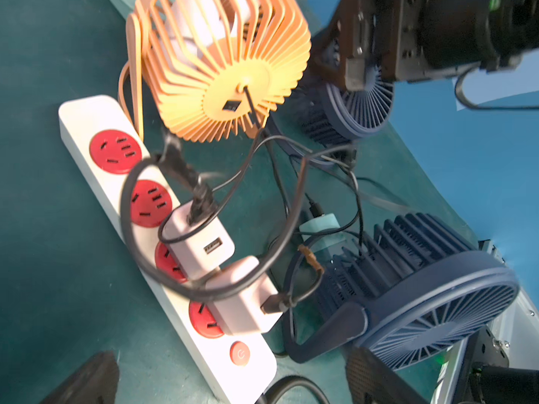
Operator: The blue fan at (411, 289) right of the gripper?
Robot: Yes.
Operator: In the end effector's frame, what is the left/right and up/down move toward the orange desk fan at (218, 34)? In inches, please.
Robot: To line the gripper up with the orange desk fan at (218, 34) in its own frame, it should move 0.4 in left and 4.0 in up.
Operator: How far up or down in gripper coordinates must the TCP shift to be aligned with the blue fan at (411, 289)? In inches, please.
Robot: The TCP, moving up or down in the gripper frame to center on the blue fan at (411, 289), needs to go 1.3 in down.
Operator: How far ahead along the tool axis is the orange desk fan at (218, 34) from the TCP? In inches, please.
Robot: About 4.6 in, forward only.
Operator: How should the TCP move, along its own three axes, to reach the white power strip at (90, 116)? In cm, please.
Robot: Move 10.4 cm left, 5.5 cm up and 12.7 cm forward.
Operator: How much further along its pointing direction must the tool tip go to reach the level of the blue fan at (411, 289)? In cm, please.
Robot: It's 5.6 cm.
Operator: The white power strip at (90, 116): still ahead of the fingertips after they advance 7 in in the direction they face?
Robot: No.
